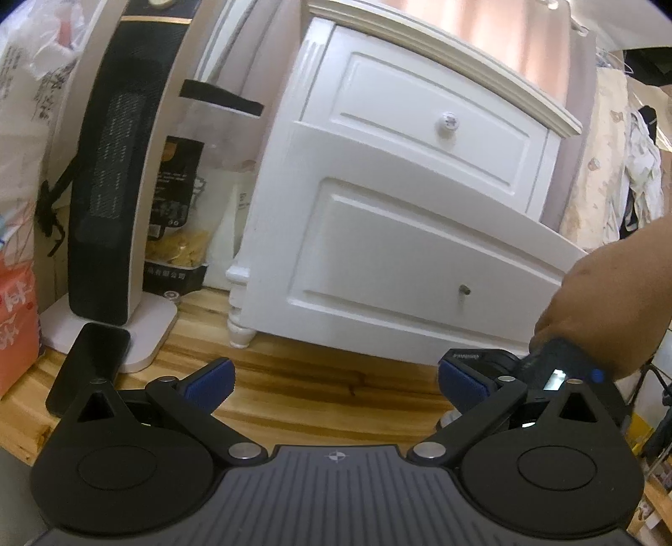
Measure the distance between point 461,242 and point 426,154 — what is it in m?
0.20

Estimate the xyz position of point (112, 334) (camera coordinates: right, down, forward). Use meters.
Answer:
(-0.305, 0.069, 0.346)

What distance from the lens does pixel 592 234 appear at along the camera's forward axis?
32.05 inches

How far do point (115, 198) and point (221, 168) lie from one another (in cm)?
24.8

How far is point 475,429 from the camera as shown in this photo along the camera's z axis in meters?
0.07

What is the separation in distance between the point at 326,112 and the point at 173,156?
0.920 feet

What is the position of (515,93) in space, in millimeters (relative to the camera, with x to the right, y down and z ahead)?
(280, -298, 366)

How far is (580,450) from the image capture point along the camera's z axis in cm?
4.5

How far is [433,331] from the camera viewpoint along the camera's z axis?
0.993 ft

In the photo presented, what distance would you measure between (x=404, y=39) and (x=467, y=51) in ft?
0.30

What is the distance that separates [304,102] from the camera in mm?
364

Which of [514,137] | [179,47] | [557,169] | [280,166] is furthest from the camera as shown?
[557,169]

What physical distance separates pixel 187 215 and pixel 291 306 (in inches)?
14.42

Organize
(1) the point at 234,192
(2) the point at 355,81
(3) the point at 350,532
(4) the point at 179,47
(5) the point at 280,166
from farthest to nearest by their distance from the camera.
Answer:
(1) the point at 234,192 → (2) the point at 355,81 → (4) the point at 179,47 → (5) the point at 280,166 → (3) the point at 350,532

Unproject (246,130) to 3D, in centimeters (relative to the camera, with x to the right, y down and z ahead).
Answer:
(-15.7, -27.1, 49.3)

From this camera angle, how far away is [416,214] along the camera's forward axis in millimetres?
258

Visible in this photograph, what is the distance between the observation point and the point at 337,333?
287 millimetres

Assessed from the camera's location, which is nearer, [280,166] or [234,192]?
[280,166]

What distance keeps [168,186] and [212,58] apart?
544mm

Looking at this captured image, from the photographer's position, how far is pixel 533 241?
10.93 inches

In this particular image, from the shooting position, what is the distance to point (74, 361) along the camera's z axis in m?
0.28

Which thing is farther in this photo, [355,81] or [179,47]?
[355,81]

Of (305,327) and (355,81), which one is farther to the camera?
(355,81)
